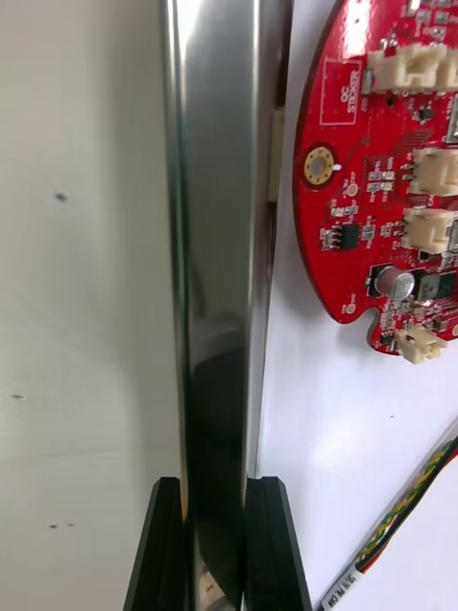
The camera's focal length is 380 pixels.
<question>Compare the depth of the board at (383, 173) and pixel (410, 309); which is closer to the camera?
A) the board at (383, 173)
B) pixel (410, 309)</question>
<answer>A</answer>
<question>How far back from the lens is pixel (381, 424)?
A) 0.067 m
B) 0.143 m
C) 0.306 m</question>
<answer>B</answer>
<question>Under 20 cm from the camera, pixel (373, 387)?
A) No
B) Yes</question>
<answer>B</answer>
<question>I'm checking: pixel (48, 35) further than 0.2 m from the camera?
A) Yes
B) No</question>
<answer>B</answer>
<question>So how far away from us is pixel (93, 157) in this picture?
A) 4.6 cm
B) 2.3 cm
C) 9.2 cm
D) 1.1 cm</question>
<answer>C</answer>
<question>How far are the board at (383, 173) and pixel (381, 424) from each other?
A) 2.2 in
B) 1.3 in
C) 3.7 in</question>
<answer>C</answer>
